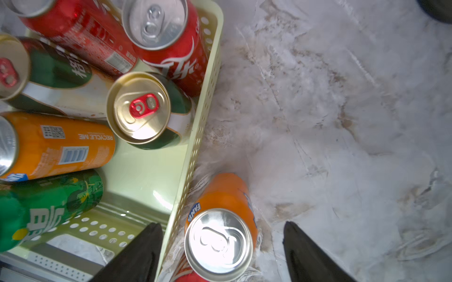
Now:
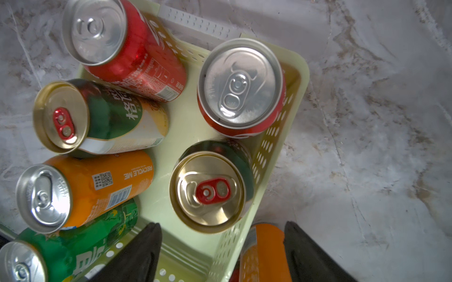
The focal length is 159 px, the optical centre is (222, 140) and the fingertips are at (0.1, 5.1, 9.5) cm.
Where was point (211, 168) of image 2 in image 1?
[141, 88]
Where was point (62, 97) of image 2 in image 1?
[5, 49]
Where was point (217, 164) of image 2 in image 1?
[146, 83]
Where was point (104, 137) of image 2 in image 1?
[48, 85]
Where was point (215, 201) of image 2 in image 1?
[146, 113]
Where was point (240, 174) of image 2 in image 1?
[164, 87]
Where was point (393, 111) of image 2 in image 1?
[313, 59]
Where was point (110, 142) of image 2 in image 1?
[57, 93]
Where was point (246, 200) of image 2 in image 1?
[173, 111]
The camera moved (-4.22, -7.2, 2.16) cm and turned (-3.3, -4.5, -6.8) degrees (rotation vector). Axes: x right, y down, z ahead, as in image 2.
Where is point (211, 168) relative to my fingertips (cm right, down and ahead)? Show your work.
Match in image 1: (141, 88)
Lens distortion: small
Corrected for the turn = (141, 88) rotated by (3.3, 4.5, 6.8) degrees = (162, 71)
Parallax in y = 71 − 168 = -97 px
Pixels from centre = 71 − 140 = -69 px
Depth = (focal length × move down − pixels from centre × move ahead) ÷ parallax = (159 × (-7.2) − (-69) × 2.16) ÷ (-97) = (-1144.8 − (-149.04)) ÷ (-97) = -995.76 ÷ (-97) = 10.3 cm
Right of the camera = (x − centre x) × depth ÷ focal length = (211 − 222) × 10.3 ÷ 159 = -0.7 cm
Down from the camera = (y − centre y) × depth ÷ focal length = (168 − 140) × 10.3 ÷ 159 = 1.8 cm
Offset = (right, down, depth) − fingertips = (-0.7, 1.8, 10.3) − (0.1, 5.1, 9.5) = (-0.8, -3.3, 0.8) cm
Between the fingers? no
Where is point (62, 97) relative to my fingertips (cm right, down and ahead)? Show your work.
Match in image 1: (5, 49)
Lens distortion: small
Corrected for the turn = (5, 49) rotated by (3.3, 4.5, 6.8) degrees = (42, 23)
Parallax in y = 23 − 97 = -74 px
Pixels from centre = 23 − 140 = -117 px
Depth = (focal length × move down − pixels from centre × move ahead) ÷ parallax = (159 × (-7.2) − (-117) × 2.16) ÷ (-74) = (-1144.8 − (-252.72)) ÷ (-74) = -892.08 ÷ (-74) = 12.1 cm
Right of the camera ≈ -12.2 cm
Down from the camera ≈ -3.0 cm
Offset = (right, down, depth) − fingertips = (-12.2, -3.0, 12.1) − (0.1, 5.1, 9.5) = (-12.3, -8.1, 2.6) cm
Between the fingers? no
